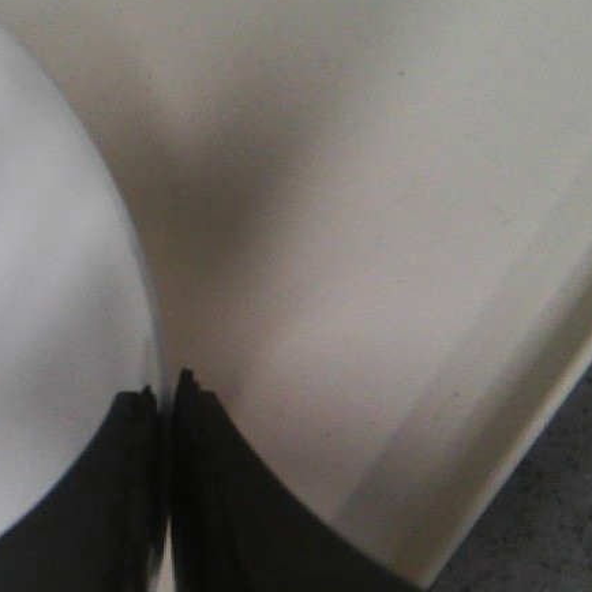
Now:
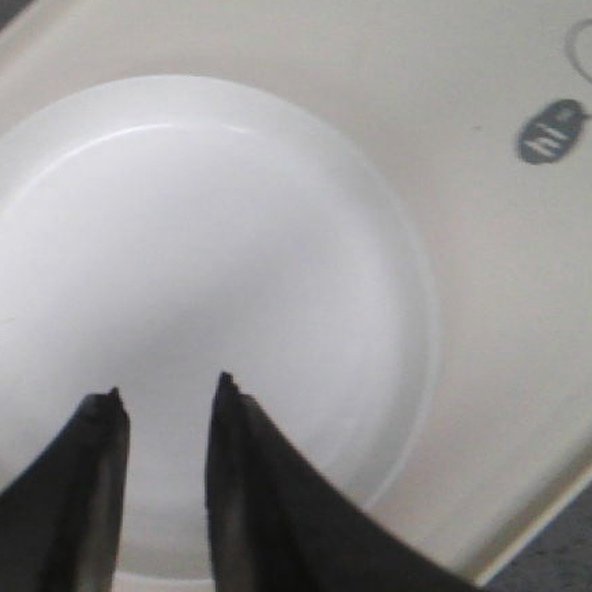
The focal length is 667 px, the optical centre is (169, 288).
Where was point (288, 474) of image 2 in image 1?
on the gripper
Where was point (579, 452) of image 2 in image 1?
[457, 438]
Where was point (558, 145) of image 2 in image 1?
out of view
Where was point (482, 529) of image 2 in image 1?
hidden
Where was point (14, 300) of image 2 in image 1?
out of view
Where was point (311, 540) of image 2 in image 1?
on the gripper
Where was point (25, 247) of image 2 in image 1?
out of view
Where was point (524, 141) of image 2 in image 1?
out of view
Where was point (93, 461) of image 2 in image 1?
on the gripper
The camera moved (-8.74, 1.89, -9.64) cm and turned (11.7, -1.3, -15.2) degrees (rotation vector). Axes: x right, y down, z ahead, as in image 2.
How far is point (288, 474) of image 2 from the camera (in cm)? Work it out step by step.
Match in image 1: it moves with the camera, so can't triangulate
Estimated depth ≈ 9.1 cm
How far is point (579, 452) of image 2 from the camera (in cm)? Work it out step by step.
Match in image 1: (457, 438)
Lens distortion: small
Without the rotation = (457, 438) rotated by (-11.7, 1.3, 15.2) degrees = (427, 673)
Shift in y = 673 - 452 = 221 px
Pixels from centre = 673 - 288 = 385 px
Depth = (focal length × move down - pixels from centre × move ahead) / shift = (667 × 1.89 - 385 × (-9.64)) / 221 = (1260.63 - (-3711.4)) / 221 = 4972.03 / 221 = 22.5 cm
